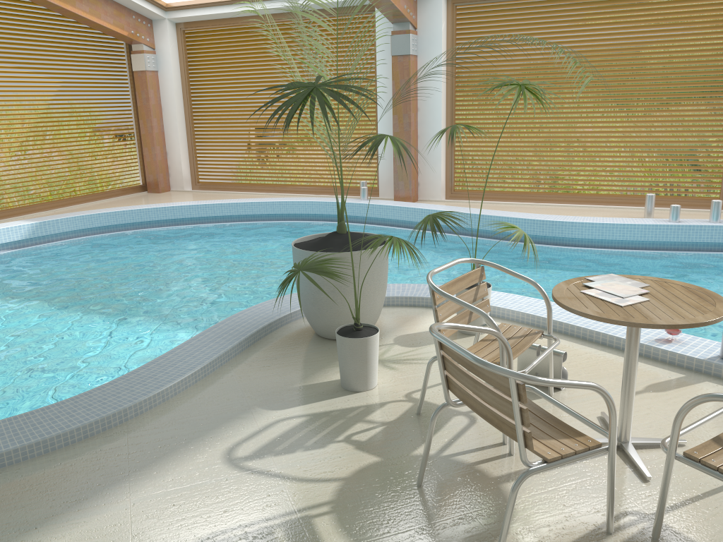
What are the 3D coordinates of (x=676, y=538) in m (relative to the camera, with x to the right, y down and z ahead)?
(1.15, 0.97, 2.27)

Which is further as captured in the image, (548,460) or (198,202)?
(198,202)

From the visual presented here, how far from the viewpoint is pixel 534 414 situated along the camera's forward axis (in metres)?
2.46

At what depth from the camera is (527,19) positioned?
29.8 ft

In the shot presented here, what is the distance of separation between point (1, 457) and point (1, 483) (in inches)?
5.7

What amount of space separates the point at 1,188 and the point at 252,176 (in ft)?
24.7

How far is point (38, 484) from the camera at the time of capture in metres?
2.71

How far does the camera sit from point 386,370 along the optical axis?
375cm

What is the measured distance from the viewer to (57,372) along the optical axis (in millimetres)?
4506

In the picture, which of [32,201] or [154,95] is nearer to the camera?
[154,95]

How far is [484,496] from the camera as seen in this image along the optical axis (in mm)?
2544

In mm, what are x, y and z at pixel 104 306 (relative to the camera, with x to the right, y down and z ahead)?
(-2444, 340, 5963)

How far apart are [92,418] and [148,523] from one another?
883 mm

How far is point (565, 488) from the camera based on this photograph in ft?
8.46

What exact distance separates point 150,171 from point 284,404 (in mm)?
9371

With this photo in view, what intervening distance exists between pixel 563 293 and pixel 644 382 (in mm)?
1142

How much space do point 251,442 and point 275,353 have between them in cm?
110

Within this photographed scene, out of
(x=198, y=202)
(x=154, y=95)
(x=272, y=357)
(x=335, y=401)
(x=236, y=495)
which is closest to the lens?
(x=236, y=495)

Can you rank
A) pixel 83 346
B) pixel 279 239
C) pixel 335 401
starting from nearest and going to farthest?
pixel 335 401 < pixel 83 346 < pixel 279 239

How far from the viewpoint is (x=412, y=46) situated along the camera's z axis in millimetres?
9157

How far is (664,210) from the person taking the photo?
854cm

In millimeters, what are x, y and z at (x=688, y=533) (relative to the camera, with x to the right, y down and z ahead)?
(1201, 963, 2298)
